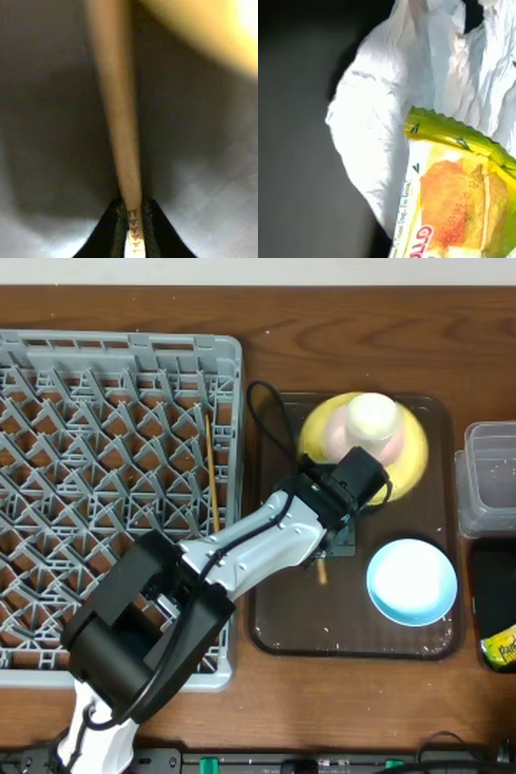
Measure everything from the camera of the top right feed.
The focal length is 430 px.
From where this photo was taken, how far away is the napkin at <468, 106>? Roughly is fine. 15 centimeters.
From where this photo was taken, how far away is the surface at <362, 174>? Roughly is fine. 17 centimeters.
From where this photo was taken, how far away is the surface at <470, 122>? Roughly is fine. 15 centimeters.
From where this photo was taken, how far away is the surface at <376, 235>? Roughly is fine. 19 centimeters.
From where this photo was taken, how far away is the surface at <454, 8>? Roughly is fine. 15 centimeters.
